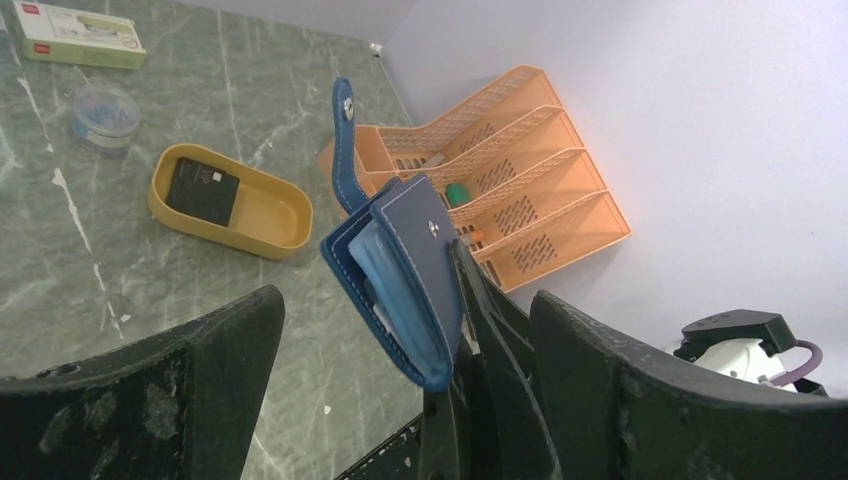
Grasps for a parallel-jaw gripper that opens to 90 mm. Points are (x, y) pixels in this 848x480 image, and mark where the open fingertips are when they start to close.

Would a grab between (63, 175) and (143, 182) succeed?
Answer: No

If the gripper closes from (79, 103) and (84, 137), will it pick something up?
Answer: No

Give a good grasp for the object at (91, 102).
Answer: [[58, 109], [146, 135]]

